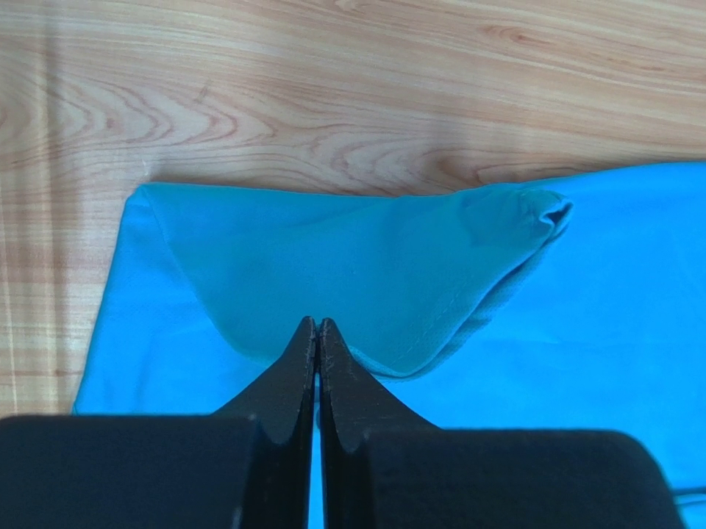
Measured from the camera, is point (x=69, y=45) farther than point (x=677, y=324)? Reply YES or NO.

NO

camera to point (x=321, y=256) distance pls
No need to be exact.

It's 23 cm away.

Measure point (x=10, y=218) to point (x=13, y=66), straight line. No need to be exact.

I get 7 cm.

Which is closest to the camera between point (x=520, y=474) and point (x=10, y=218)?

Point (x=520, y=474).

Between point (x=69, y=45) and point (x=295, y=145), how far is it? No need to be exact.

About 11 cm, straight-line.

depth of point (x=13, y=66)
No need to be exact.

Point (x=13, y=66) sits about 19 cm away.

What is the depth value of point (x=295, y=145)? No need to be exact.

Maybe 23 cm.

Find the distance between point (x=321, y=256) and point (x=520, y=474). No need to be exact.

20 cm

